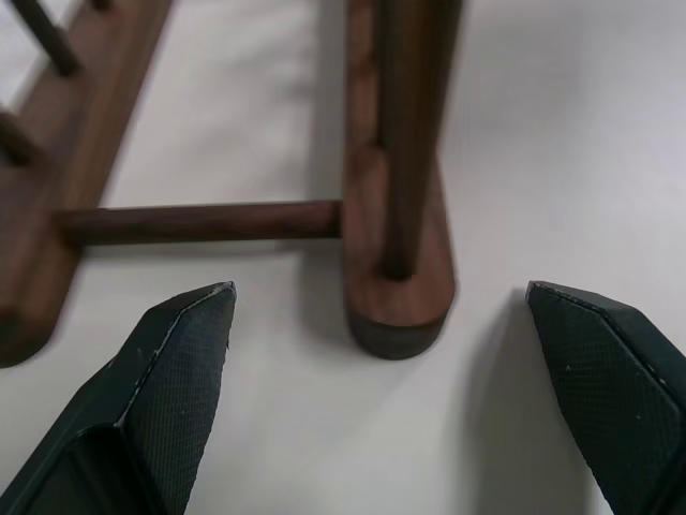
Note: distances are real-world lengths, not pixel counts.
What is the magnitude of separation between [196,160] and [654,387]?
0.120 metres

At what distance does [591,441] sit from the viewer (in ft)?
0.248

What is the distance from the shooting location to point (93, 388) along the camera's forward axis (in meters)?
0.061

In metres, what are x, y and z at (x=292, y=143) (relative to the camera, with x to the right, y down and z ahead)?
(-0.015, -0.036, 0.128)

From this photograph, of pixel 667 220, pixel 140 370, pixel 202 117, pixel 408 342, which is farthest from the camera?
pixel 202 117

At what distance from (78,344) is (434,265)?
8.2 cm

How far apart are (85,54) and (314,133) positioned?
0.084 meters

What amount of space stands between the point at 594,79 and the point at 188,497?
161 millimetres

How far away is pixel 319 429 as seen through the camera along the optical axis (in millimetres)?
85

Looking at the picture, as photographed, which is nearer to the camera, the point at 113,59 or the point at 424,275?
the point at 424,275

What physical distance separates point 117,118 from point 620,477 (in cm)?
15.6

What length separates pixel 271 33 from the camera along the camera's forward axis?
0.527ft

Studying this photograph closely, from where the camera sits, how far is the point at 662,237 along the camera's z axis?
106 mm

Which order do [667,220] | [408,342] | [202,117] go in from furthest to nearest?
1. [202,117]
2. [667,220]
3. [408,342]

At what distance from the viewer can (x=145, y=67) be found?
0.150 m

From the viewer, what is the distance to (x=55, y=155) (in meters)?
0.118

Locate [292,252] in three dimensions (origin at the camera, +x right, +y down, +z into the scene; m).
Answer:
(-0.013, -0.003, 0.107)

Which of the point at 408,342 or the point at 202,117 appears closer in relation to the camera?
the point at 408,342

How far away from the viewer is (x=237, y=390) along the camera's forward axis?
9.0 cm

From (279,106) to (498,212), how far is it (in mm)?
77

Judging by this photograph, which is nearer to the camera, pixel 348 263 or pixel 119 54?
pixel 348 263

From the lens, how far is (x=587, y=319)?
7.8cm

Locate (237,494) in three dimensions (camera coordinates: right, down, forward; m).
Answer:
(-0.020, 0.043, 0.079)
